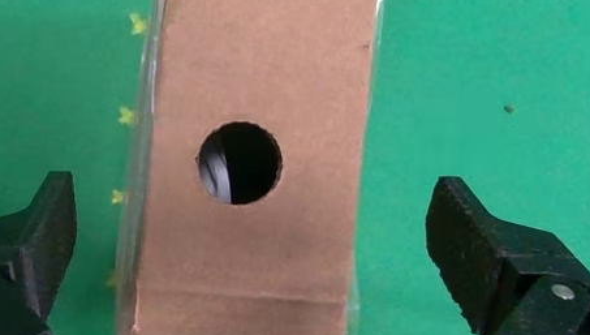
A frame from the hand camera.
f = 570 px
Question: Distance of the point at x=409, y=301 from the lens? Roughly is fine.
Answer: approximately 415 mm

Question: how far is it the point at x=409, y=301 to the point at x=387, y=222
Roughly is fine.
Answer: approximately 59 mm

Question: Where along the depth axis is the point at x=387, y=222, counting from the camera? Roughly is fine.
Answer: approximately 409 mm

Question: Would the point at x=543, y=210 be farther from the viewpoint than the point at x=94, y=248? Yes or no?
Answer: yes

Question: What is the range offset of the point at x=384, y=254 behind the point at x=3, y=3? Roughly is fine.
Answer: approximately 62 mm

